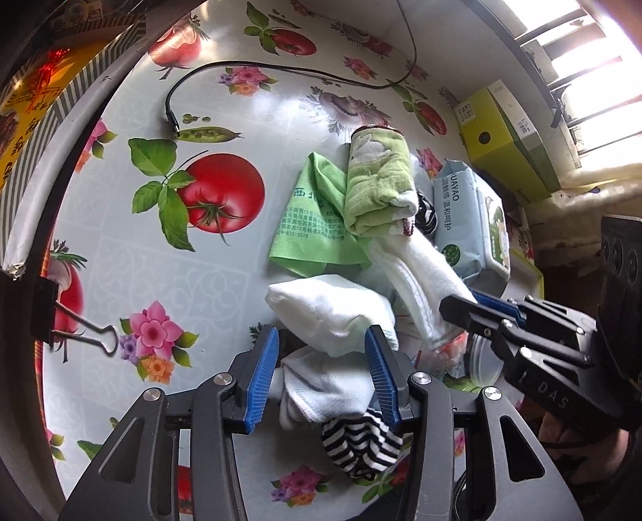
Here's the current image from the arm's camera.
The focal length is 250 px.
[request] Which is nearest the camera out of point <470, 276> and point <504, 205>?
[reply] point <470, 276>
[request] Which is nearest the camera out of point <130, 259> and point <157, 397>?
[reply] point <157, 397>
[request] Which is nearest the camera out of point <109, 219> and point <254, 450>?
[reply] point <109, 219>
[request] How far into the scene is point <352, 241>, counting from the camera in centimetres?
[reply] 19.9
